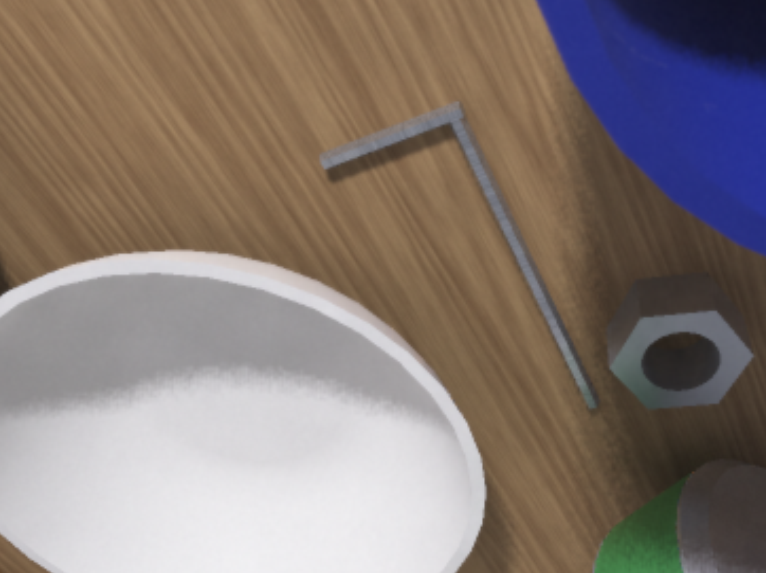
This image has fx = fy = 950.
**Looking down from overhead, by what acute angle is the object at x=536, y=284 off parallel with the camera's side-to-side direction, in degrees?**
63°

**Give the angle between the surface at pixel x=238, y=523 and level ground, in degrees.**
41°

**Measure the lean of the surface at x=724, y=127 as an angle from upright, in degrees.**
0°

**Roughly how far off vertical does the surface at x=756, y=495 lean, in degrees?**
0°

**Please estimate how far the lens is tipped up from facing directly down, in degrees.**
37°

